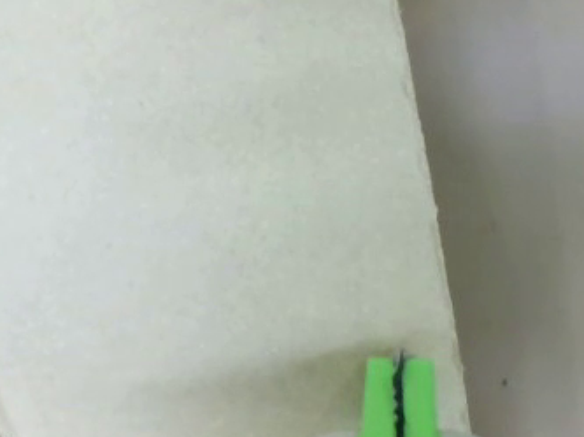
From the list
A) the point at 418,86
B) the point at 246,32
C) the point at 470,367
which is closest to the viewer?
the point at 246,32

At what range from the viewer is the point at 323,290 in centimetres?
13.9

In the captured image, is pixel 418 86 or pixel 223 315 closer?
pixel 223 315

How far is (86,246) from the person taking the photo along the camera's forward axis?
5.36 inches

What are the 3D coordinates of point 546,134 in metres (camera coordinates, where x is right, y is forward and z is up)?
(0.083, 0.193, 0.028)

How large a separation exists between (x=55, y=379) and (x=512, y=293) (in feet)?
0.500

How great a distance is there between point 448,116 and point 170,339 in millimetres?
116

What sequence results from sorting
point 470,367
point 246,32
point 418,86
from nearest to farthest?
1. point 246,32
2. point 418,86
3. point 470,367

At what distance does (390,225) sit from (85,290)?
2.80 inches

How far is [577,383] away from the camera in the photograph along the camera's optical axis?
21.3 centimetres

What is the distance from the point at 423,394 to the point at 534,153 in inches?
4.25

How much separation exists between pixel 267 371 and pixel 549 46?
0.439 feet

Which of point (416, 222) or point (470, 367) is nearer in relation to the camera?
point (416, 222)

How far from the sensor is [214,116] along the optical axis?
0.130 m

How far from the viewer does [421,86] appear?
200 millimetres

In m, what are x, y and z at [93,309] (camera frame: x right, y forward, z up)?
(-0.046, 0.140, -0.021)

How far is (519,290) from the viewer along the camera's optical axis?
0.686 feet

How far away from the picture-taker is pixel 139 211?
134mm

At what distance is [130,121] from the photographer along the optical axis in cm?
13.0

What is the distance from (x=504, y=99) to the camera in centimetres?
19.4

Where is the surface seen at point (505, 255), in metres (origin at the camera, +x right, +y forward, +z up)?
(0.074, 0.207, -0.013)

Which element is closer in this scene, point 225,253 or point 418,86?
point 225,253

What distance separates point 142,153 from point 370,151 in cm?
4.9
